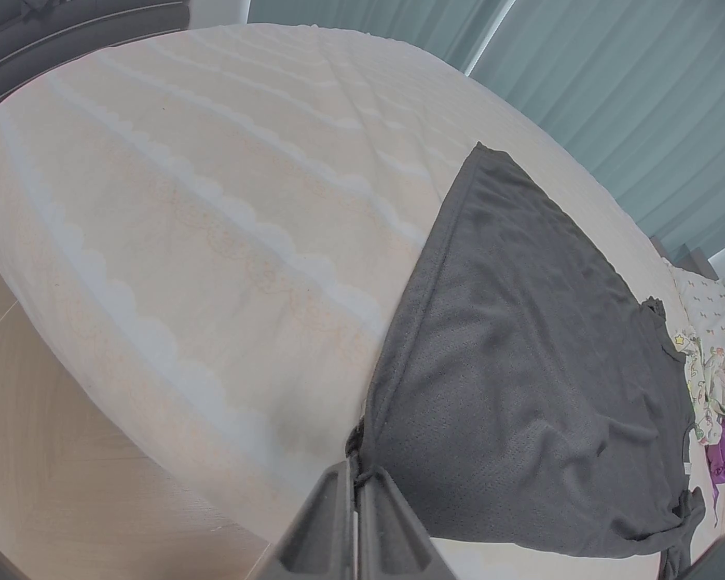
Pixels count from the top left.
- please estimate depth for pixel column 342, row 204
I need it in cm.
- 17.3cm
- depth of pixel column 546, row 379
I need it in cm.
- 14.5cm
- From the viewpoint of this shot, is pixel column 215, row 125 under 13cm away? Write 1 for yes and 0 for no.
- 0
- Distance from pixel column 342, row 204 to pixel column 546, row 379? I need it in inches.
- 6.8in
